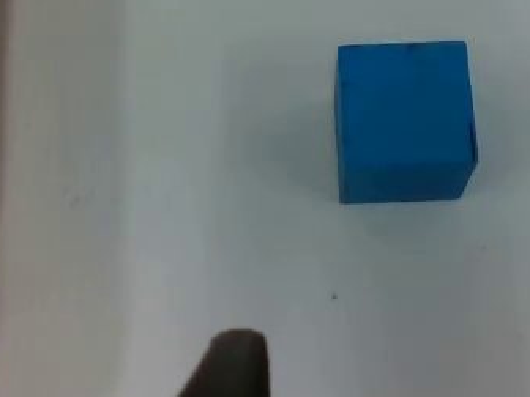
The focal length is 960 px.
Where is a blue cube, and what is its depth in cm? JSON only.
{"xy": [404, 120], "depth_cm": 35.2}
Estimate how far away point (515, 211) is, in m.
0.393
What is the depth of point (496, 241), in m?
0.388
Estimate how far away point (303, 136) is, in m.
0.406
